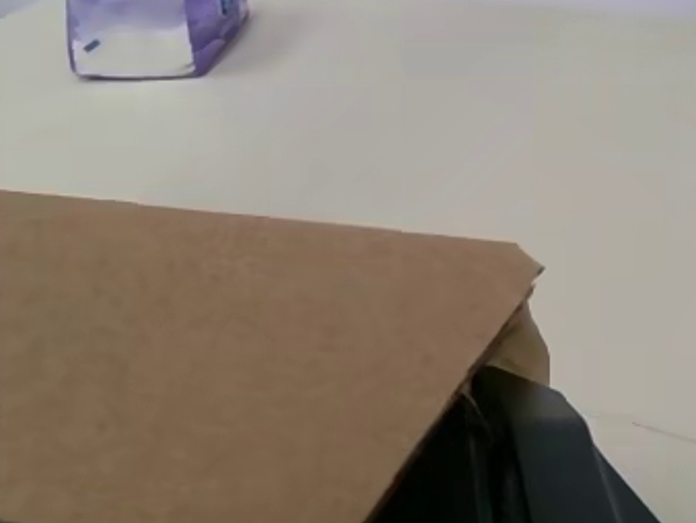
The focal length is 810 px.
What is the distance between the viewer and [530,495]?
0.06 m

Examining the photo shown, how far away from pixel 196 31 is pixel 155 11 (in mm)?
32

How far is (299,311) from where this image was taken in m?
0.07

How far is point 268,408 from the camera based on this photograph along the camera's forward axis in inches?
2.50

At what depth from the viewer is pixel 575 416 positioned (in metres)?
0.07

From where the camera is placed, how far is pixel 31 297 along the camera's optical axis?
81 mm

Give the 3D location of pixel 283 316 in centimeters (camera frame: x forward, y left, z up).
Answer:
(7.4, 0.6, -0.5)

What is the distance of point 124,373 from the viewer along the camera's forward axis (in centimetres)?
6.8

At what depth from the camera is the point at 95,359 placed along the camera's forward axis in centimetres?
7.0

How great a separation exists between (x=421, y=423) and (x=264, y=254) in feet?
0.10

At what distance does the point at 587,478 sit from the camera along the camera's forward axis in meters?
0.06

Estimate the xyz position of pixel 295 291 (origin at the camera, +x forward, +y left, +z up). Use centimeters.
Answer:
(7.8, 0.5, -0.3)

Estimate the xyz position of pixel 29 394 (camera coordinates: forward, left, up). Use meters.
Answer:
(0.067, 0.026, -0.011)

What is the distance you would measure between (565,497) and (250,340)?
30 mm

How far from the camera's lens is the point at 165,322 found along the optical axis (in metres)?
0.07

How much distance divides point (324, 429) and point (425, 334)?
0.046 feet
